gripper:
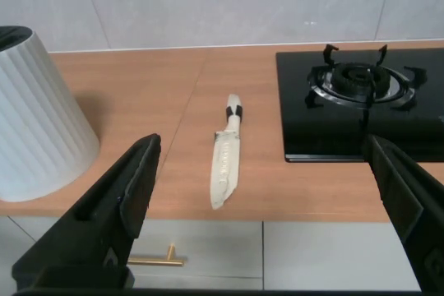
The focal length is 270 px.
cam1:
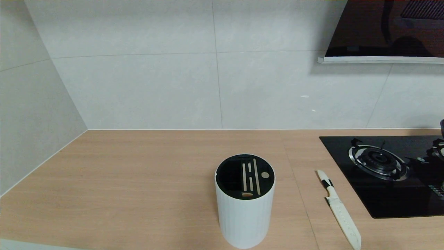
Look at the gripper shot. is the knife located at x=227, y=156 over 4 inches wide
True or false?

False.

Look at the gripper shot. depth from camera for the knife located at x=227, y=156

16.3 inches.

